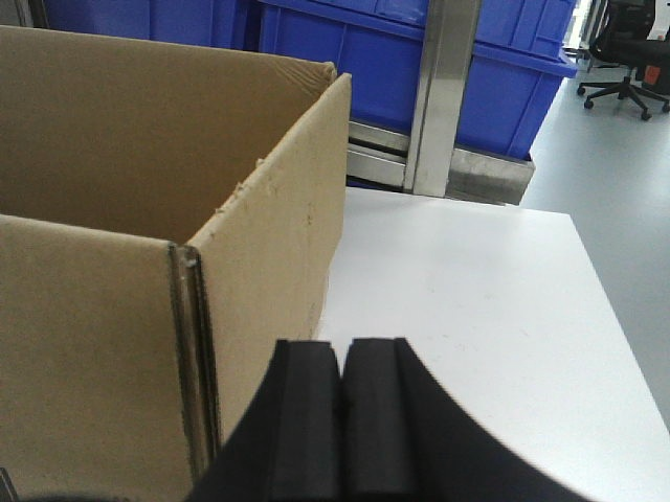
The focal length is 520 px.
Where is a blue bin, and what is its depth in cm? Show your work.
Pixel: (513, 84)
Edges: (505, 154), (526, 54)
Size in the image = sqrt((526 - 505)**2 + (154 - 54)**2) = 102 px
True size ~ 15.9 cm
Distance from the camera = focal length * true size / size in the image = 520 * 15.9 / 102 = 81.1 cm
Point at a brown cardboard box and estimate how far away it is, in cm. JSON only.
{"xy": [148, 297], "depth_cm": 17.8}
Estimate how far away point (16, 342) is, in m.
0.202
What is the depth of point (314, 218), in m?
0.348
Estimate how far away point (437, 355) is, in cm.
51.0
